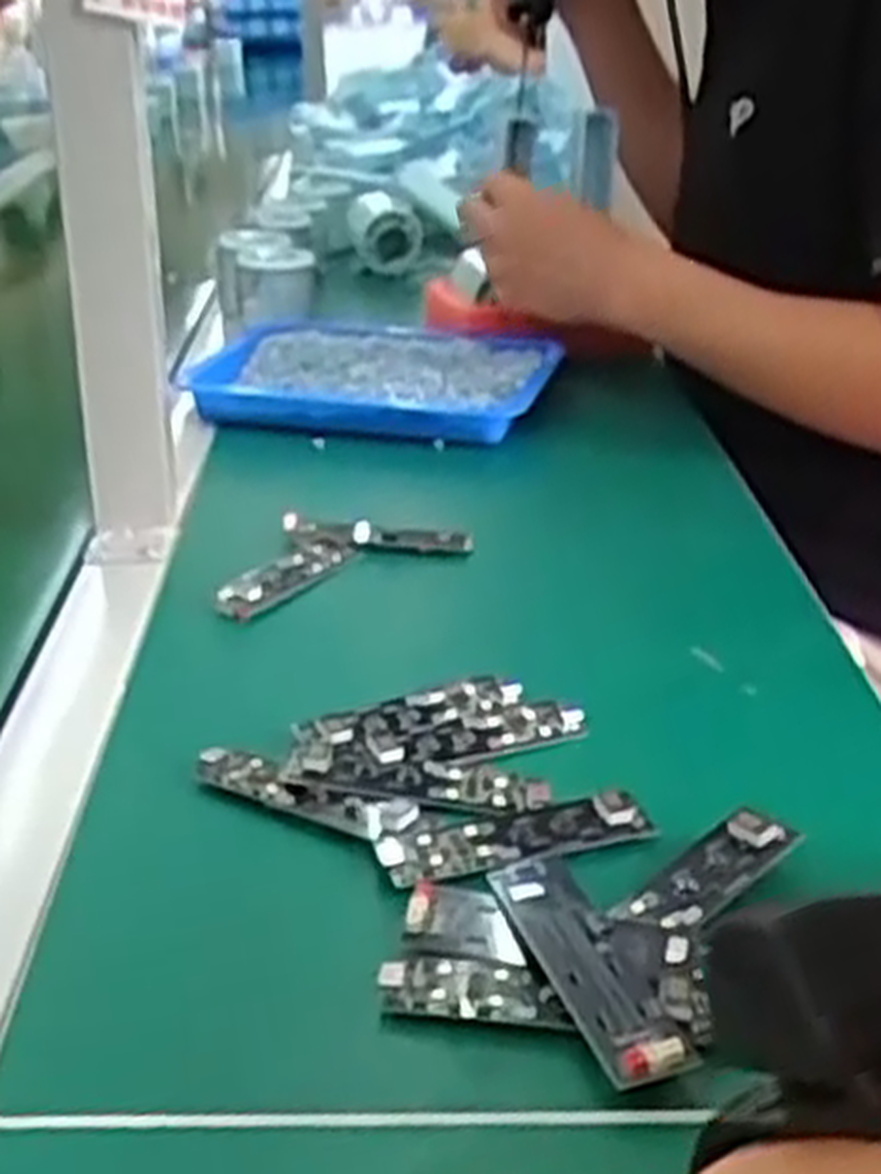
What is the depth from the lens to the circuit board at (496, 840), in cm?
48.2
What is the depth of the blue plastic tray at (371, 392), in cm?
96.5
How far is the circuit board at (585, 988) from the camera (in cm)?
41.7
